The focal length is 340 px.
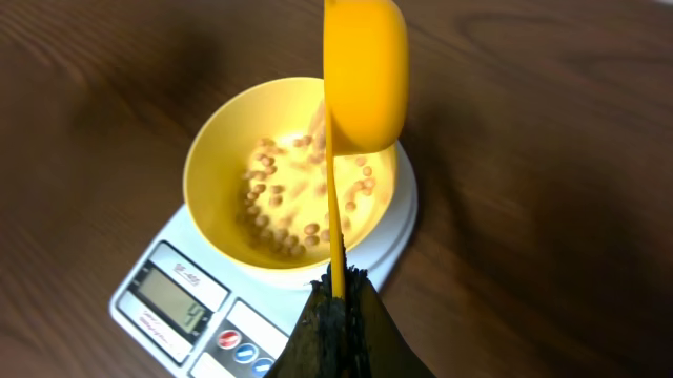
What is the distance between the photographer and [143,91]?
33.5cm

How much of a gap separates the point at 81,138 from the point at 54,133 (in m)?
0.032

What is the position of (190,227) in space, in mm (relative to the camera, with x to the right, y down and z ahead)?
(-103, 29, 245)

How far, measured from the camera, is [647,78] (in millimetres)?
287

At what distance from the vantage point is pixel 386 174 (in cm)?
19.2

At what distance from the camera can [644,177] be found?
252mm

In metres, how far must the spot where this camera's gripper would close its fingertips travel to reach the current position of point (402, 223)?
0.132

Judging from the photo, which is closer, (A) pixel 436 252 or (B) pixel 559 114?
(A) pixel 436 252

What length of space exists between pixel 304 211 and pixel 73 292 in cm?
19.4

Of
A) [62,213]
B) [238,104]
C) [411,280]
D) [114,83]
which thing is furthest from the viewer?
[114,83]

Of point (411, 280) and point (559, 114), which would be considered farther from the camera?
point (559, 114)

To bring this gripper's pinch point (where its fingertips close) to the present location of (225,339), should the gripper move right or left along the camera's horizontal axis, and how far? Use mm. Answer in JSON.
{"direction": "left", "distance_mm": 68}

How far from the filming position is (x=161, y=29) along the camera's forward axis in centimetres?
37.0

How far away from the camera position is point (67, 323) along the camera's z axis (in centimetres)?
24.8

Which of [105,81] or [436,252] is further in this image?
[105,81]

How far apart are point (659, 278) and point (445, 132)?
172mm

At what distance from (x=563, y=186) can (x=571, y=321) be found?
0.097 meters

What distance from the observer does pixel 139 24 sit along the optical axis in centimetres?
37.7

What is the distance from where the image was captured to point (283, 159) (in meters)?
0.234

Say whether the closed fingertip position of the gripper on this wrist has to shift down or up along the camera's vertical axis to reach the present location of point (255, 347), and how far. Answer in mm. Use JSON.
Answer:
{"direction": "down", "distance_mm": 65}

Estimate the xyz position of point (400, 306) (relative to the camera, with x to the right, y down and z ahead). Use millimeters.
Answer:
(45, 81, 231)

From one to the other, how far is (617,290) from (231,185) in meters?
0.262

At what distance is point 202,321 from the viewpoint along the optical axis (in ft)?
0.726

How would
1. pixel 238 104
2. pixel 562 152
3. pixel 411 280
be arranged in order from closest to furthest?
1. pixel 238 104
2. pixel 411 280
3. pixel 562 152

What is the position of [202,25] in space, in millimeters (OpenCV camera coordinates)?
(-141, -175, 366)

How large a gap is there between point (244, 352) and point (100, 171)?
211mm

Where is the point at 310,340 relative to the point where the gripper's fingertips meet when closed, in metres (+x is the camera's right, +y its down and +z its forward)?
(-0.004, -0.004, -0.026)
